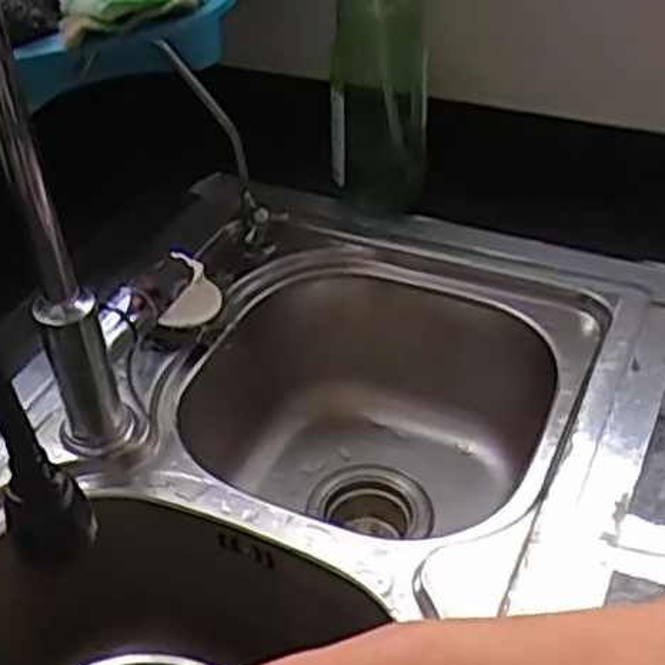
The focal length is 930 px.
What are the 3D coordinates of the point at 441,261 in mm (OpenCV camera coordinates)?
(95, -62, 828)

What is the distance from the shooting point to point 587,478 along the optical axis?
63.4 cm

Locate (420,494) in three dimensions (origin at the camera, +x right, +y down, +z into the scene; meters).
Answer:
(0.078, 0.146, 0.845)

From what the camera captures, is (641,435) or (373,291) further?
(373,291)

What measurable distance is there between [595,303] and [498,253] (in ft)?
0.318

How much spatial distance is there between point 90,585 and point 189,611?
75 mm

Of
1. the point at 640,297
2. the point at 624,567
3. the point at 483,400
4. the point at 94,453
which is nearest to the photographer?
the point at 624,567

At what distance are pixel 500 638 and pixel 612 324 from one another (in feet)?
1.852

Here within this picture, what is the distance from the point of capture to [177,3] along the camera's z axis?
0.693 m

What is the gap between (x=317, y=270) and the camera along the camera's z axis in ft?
2.765

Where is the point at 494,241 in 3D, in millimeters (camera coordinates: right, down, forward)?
(145, -81, 851)

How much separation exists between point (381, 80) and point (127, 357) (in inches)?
14.30

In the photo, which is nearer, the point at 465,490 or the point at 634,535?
the point at 634,535

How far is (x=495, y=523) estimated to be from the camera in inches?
24.58

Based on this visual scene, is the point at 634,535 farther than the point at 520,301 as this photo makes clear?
No

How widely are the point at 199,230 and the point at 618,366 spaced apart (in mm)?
436

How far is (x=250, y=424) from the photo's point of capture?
894 millimetres

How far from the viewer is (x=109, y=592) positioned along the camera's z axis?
2.232 ft

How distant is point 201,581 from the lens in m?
0.668

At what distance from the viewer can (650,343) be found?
2.402 feet

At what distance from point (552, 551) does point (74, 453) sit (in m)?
0.333

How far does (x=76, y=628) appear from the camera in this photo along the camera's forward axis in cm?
68.1

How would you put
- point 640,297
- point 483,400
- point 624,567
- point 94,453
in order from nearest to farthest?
point 624,567 < point 94,453 < point 640,297 < point 483,400
